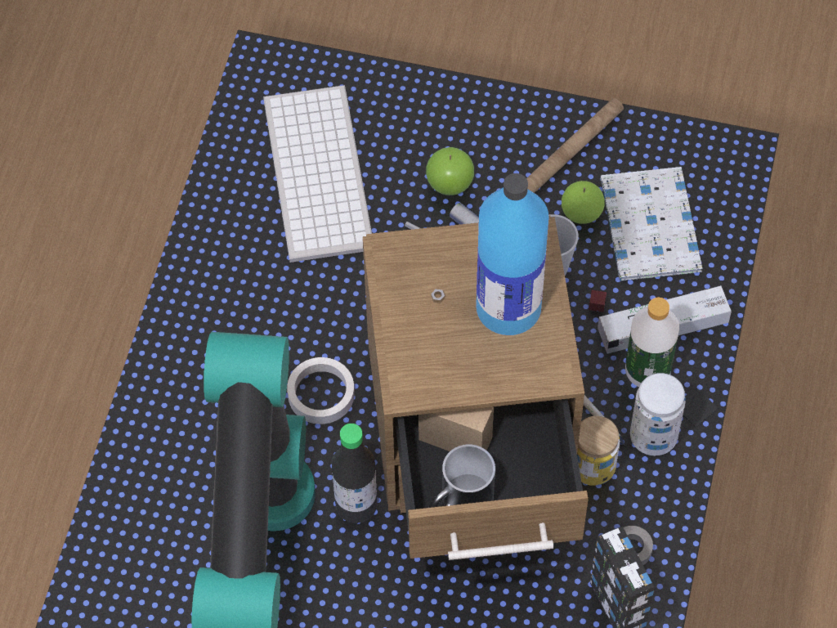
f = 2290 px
Please identify which of the bottle at x=511, y=257 and the surface at x=733, y=426 is nearest the camera.
[A] the surface at x=733, y=426 [B] the bottle at x=511, y=257
B
From this vantage point, how far off is the jar at x=657, y=414?
[A] 3.20 m [B] 2.28 m
A
What's the range from the camera to the surface at x=584, y=255?
[A] 3.48 m [B] 1.82 m [C] 6.65 m
A
In this picture, how far from the camera is the surface at x=340, y=224?
[A] 3.50 m [B] 14.08 m [C] 7.02 m
A
